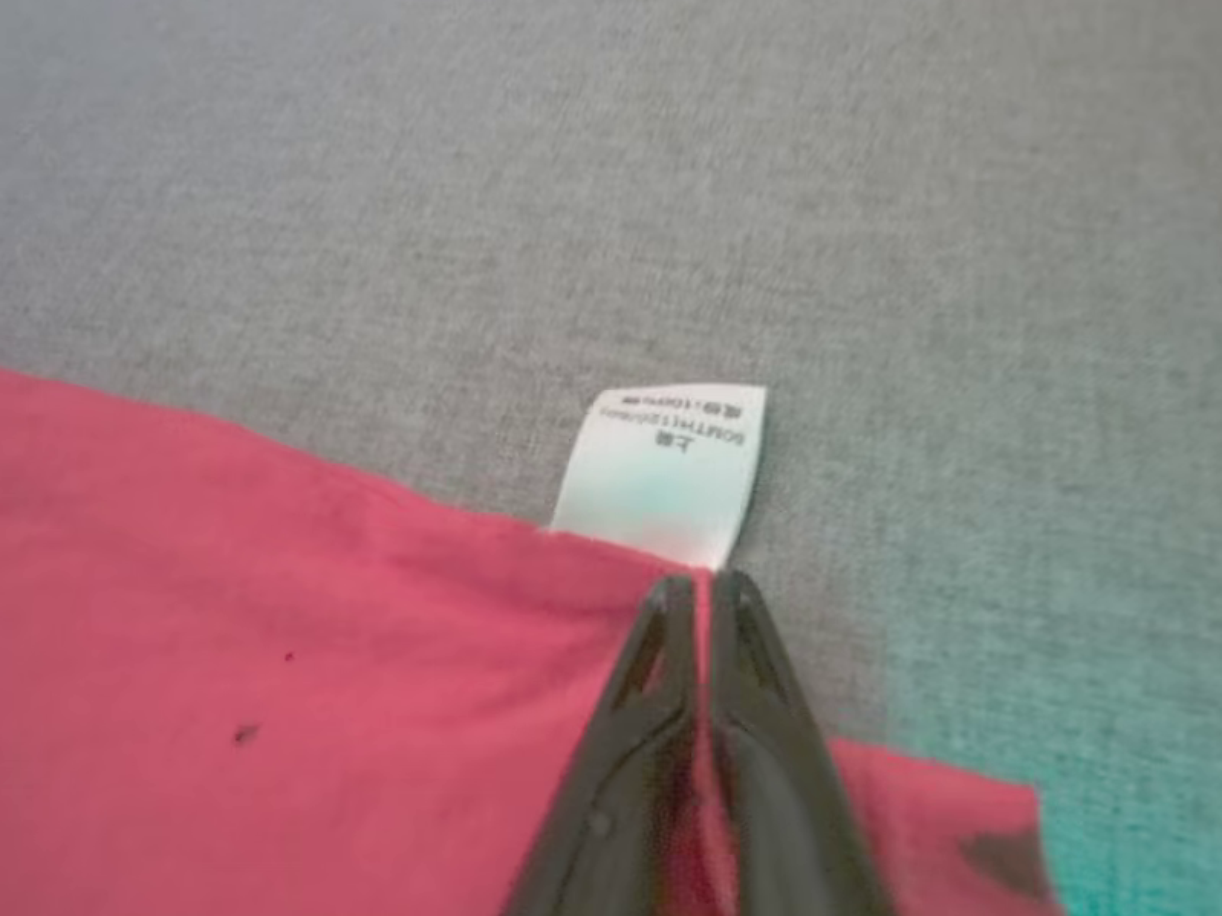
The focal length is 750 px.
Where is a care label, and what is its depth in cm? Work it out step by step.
Location: (664, 471)
Opposite edges: (576, 437), (754, 483)
Apparent size = sqrt((754 - 576)^2 + (483 - 437)^2) = 184 px
Real size ≈ 2.8 cm
Distance = focal length * real size / apparent size = 750 * 2.8 / 184 = 11.4 cm
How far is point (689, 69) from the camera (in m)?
0.161
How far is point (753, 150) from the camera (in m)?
0.145
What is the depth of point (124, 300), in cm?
14.8
